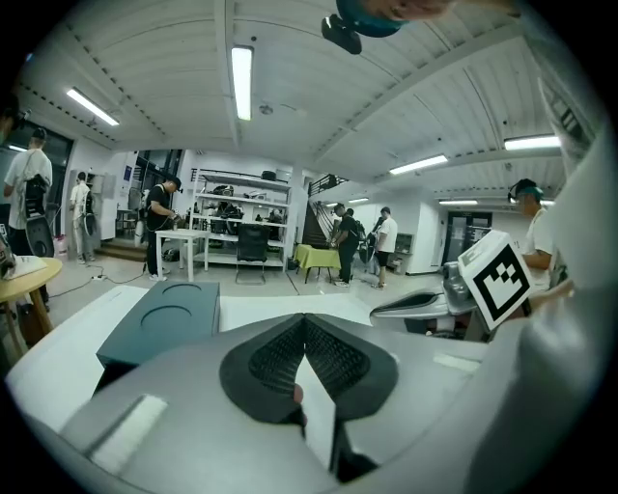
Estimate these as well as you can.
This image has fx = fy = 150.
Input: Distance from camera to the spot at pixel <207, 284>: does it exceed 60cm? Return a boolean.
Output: False
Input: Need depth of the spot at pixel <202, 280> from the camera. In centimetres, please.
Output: Roughly 205.0cm.
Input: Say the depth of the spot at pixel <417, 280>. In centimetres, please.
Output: Roughly 372.3cm.
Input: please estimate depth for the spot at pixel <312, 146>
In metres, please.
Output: Roughly 2.961m.
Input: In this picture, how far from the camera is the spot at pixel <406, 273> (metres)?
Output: Roughly 4.151m.
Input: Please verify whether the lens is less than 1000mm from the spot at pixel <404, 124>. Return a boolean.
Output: False
